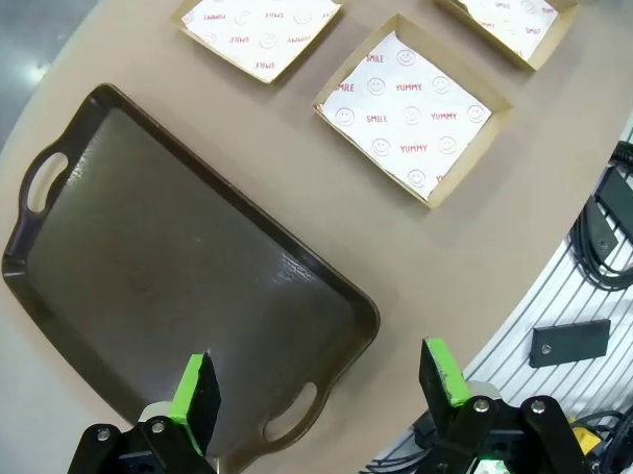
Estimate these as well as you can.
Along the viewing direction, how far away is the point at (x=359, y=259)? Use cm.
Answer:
35.4 centimeters
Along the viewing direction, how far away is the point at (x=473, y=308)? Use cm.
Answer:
34.8 centimeters
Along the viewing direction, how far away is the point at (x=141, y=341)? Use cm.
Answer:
37.2 centimeters
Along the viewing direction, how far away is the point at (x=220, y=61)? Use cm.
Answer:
35.7 centimeters
